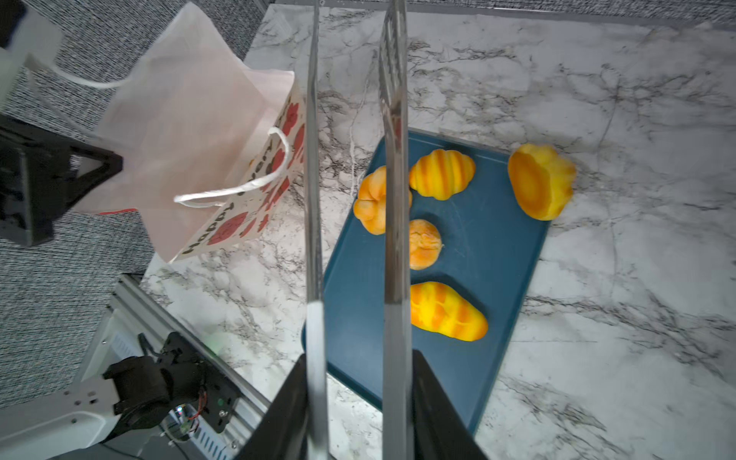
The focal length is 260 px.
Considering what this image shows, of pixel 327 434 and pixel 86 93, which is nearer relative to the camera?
pixel 327 434

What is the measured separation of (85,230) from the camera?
20.56 inches

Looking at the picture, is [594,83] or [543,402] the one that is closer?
[543,402]

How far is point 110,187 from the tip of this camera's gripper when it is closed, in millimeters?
289

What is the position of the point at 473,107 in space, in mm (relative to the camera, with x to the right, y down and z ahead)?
(187, -175, 416)

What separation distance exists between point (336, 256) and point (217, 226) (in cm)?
19.2

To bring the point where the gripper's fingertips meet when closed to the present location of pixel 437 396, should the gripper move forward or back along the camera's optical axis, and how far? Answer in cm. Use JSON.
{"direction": "back", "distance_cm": 2.3}

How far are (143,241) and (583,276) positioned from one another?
0.855 metres

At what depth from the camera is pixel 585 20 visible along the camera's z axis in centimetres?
39.0

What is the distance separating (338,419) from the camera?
38.4 cm

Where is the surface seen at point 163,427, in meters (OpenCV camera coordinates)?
(-0.361, 0.352, 0.475)

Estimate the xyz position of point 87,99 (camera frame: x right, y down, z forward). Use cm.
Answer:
(-47.0, -20.0, 44.5)

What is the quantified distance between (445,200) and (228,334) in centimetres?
44.5

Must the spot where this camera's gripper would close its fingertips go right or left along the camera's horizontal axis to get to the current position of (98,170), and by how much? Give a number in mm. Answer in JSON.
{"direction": "left", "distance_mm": 232}

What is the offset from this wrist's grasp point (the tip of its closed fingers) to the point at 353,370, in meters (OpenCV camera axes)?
(-0.008, 0.156, 0.292)

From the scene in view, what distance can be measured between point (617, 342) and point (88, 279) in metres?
0.920

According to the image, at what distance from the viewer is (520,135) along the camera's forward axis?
384 millimetres

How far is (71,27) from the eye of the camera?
40.9 centimetres

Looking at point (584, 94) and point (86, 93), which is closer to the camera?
point (584, 94)

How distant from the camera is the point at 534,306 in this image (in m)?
0.335

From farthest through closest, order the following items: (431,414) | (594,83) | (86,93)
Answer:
(86,93)
(594,83)
(431,414)

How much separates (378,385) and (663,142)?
0.479 metres

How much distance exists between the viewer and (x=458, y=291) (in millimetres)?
362

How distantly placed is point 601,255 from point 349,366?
1.201 ft

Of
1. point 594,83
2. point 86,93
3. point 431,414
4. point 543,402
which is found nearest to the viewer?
point 431,414

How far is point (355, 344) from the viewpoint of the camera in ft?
1.293

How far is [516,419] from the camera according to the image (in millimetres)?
317
